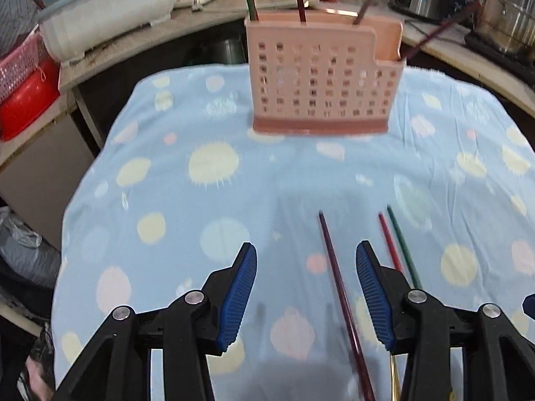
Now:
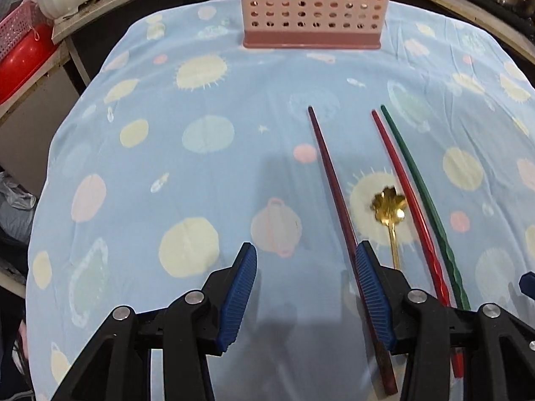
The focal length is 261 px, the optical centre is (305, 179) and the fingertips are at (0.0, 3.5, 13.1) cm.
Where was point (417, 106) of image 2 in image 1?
[421, 202]
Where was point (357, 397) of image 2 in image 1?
out of view
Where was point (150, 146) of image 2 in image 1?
[168, 246]
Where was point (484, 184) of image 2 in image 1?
[477, 277]
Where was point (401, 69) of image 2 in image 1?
[408, 160]
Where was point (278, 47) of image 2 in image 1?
[287, 133]
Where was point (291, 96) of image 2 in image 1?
[303, 200]
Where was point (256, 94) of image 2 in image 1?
[269, 195]
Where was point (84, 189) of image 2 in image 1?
[107, 280]
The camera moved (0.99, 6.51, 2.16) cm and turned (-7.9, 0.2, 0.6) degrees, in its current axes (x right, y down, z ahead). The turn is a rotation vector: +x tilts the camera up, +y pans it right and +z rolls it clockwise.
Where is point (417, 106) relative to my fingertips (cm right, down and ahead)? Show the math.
Match in image 1: (421, 202)
Lens distortion: too large to triangulate
Depth ≈ 25.4 cm
Right of the camera ≈ 12.1 cm
Down from the camera ≈ -7.8 cm
From the fingertips = (right, down, depth) - fingertips = (12.1, -7.8, 25.4) - (0.0, 3.5, 13.1) = (12.1, -11.3, 12.3) cm
Between the fingers? no
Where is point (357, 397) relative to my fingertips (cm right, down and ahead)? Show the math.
Match in image 1: out of view, so can't triangulate
Depth ≈ 11.2 cm
Right of the camera ≈ 3.1 cm
Down from the camera ≈ 13.0 cm
From the fingertips = (right, down, depth) - fingertips = (3.1, 13.0, 11.2) - (0.0, 3.5, 13.1) = (3.1, 9.5, -1.9) cm
Between the fingers? no
